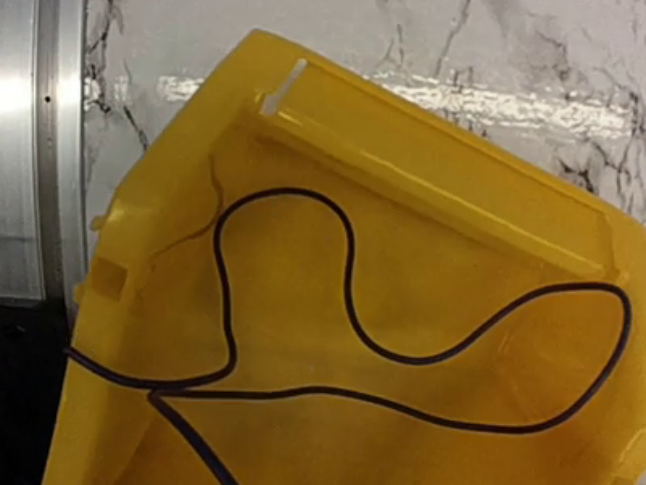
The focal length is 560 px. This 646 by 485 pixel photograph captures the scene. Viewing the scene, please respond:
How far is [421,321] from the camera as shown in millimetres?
173

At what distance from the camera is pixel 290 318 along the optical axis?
0.173m

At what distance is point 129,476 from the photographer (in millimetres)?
185

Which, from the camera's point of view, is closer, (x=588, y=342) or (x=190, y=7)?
(x=588, y=342)

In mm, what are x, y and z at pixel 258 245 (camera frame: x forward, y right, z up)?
(168, -20, -1)

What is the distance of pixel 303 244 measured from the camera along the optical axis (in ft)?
0.552

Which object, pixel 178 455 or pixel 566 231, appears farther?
pixel 178 455

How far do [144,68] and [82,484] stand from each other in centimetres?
12.0

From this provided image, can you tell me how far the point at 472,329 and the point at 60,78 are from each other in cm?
15.7

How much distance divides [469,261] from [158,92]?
10.9 cm

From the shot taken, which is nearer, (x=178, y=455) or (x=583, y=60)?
(x=583, y=60)

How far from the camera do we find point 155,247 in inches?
3.85

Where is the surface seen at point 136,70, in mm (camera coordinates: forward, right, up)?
(160, -57, 54)

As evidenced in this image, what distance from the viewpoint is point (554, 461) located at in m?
0.122

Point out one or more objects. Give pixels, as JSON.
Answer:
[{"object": "single dark cable", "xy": [332, 389]}]

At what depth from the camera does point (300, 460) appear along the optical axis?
18.4 cm

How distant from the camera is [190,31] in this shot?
15.8 centimetres

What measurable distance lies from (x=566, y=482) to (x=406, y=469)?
0.262 ft
